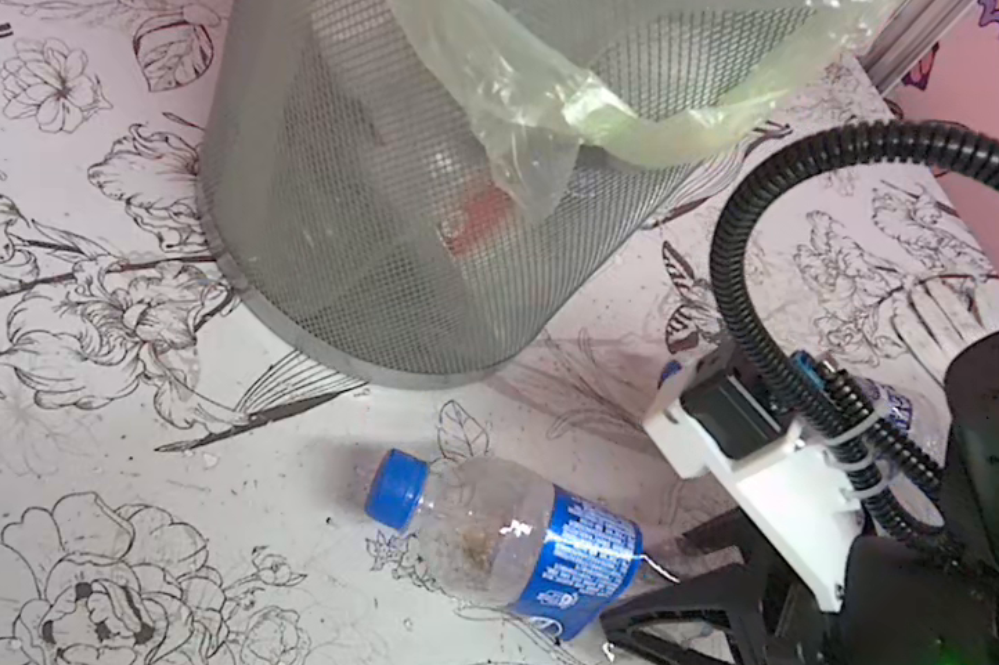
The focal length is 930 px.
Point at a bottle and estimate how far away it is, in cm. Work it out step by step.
Pixel: (532, 550)
Endpoints: (375, 475), (619, 597)
Span in the image = sqrt((619 - 375)^2 + (597 - 475)^2) = 273 px
True span: about 12.0 cm
Depth = focal length * true span / span in the image = 930 * 12.0 / 273 = 40.9 cm
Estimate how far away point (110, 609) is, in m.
0.370
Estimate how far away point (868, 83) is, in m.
0.882
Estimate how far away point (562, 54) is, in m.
0.289
